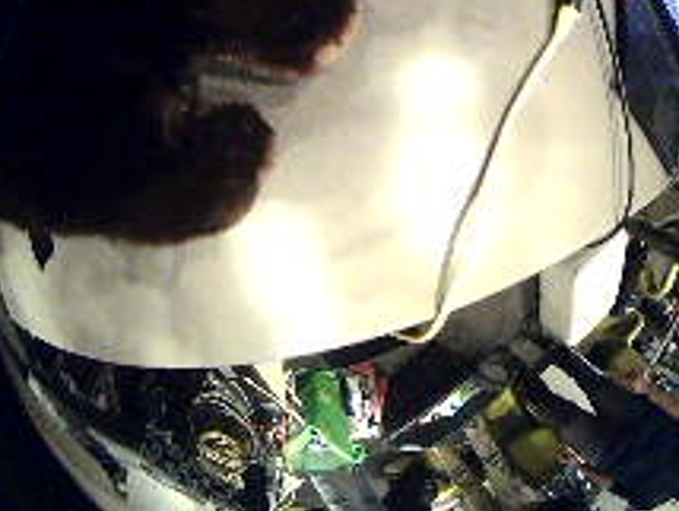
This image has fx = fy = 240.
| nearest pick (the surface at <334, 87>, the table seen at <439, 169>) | the surface at <334, 87> |
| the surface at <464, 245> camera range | 0.142 metres |
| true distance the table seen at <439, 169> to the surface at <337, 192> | 0.061 metres |
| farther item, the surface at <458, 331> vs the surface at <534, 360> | the surface at <534, 360> |
